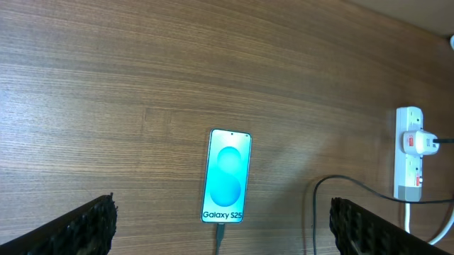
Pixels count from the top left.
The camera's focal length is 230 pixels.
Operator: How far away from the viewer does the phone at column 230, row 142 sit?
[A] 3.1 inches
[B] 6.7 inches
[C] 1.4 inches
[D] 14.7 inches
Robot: [D]
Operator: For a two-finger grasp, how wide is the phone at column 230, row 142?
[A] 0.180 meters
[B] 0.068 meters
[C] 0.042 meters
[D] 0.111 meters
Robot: [B]
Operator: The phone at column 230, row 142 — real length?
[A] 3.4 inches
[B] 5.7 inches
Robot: [B]
